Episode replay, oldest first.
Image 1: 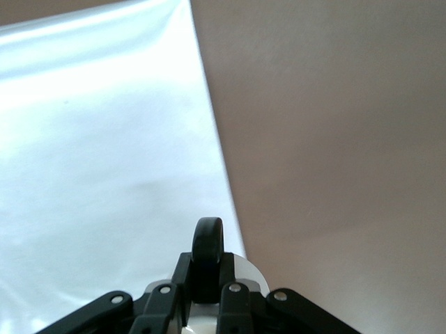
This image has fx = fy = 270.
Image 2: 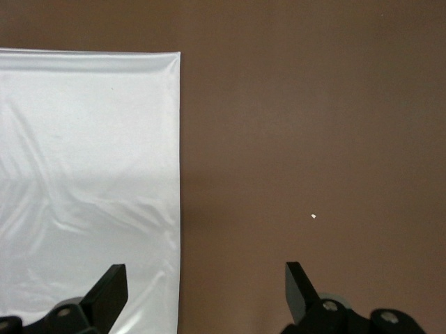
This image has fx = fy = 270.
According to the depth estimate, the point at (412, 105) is 58 centimeters from the camera.
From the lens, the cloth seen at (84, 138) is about 60 centimeters away.
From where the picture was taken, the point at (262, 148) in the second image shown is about 60 centimeters away.
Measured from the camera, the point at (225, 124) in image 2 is 59 centimeters away.
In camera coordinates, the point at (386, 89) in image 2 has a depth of 58 centimeters.
